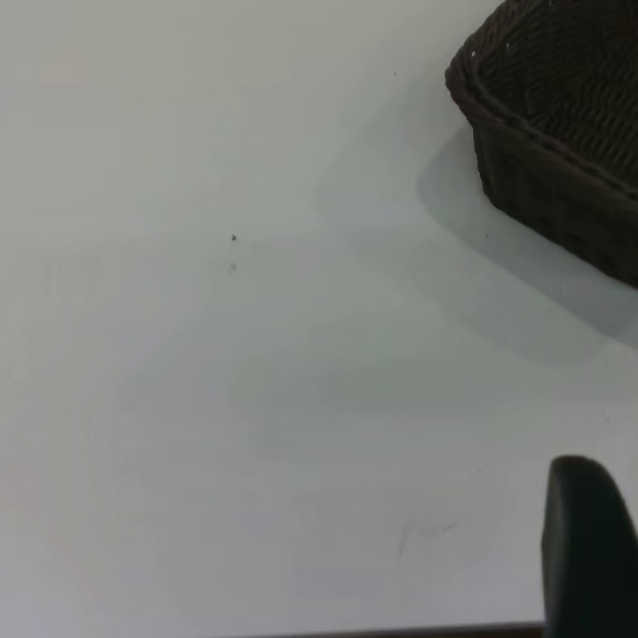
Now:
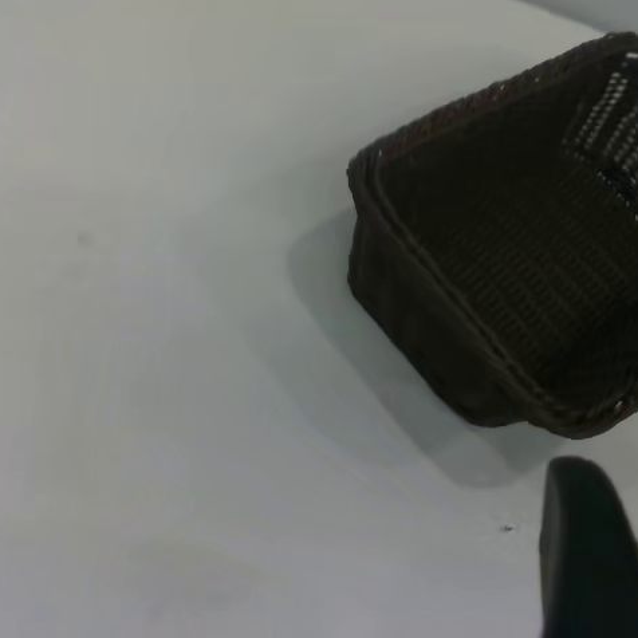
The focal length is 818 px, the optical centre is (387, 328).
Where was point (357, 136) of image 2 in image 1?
[450, 48]
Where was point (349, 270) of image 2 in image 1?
[481, 182]
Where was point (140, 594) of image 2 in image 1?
[381, 537]
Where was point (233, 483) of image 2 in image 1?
[433, 416]
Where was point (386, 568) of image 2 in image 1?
[607, 458]
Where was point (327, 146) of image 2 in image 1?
[425, 70]
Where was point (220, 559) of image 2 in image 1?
[443, 488]
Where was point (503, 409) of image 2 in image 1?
out of view
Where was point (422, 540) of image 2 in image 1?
[636, 422]
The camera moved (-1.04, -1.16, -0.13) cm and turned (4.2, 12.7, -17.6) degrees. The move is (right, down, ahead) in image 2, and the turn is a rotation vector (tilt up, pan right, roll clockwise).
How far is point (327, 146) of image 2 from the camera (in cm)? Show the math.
Same point in image 1: (425, 70)
Lens distortion: small
Corrected for the turn = (425, 70) rotated by (-4.2, -12.7, 17.6) degrees = (313, 129)
Shift in y = 129 − 146 = -17 px
Pixels from centre = 129 − 328 = -199 px
Depth = (focal length × move down − pixels from centre × move ahead) ÷ shift = (818 × (-1.16) − (-199) × (-0.13)) ÷ (-17) = (-948.88 − 25.87) ÷ (-17) = -974.75 ÷ (-17) = 57.3 cm
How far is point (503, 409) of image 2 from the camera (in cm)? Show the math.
Same point in image 1: out of view, so can't triangulate
Depth ≈ 45.8 cm
